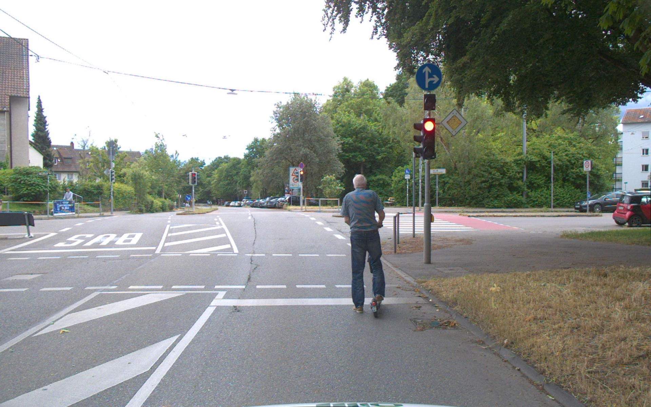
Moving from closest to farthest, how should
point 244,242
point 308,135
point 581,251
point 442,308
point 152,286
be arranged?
point 442,308 < point 152,286 < point 581,251 < point 244,242 < point 308,135

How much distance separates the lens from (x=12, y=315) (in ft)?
23.4

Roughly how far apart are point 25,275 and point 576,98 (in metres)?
16.3

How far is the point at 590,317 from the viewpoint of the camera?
225 inches

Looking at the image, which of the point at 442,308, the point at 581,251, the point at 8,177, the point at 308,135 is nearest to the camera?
the point at 442,308

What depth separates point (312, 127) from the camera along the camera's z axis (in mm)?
52179

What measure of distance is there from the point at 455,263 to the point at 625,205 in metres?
17.5

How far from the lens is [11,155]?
43.9 metres

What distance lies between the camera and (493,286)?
25.4 ft

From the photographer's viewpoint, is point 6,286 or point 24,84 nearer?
point 6,286

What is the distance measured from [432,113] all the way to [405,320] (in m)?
45.4

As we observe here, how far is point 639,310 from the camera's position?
570 cm

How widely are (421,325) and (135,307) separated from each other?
393cm

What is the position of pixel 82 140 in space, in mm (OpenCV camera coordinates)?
(-33794, -7755, 74662)

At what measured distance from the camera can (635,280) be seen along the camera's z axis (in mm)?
7739

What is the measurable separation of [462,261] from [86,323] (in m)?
8.25

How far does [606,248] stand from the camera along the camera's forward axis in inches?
551

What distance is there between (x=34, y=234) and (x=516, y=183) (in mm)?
34173

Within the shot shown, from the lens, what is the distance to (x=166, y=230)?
22.0 meters

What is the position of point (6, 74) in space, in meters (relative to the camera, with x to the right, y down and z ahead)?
(-26.67, -9.83, 45.09)

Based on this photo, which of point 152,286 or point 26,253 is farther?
point 26,253

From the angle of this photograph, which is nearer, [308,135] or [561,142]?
[561,142]

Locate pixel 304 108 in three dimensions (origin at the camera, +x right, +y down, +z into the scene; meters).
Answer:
(-2.41, -8.17, 51.35)
